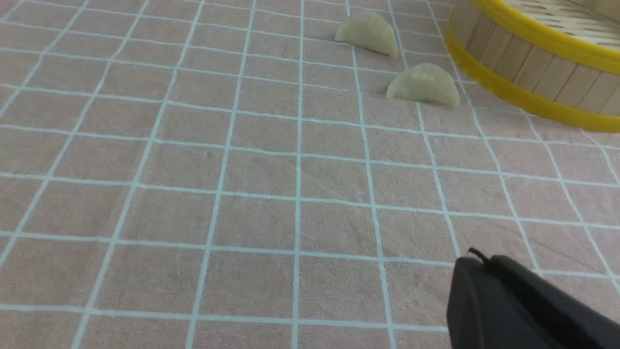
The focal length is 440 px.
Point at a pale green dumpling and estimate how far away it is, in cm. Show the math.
Location: (423, 84)
Endpoints: (394, 78), (456, 88)
Size in the image = √((456 − 394)² + (88 − 78)²) = 63 px
Physical size ≈ 5.3 cm
Distance = focal length × physical size ÷ size in the image = 440 × 5.3 ÷ 63 = 37.0 cm
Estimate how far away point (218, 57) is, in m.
0.374
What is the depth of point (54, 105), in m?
0.302
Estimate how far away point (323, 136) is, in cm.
32.8
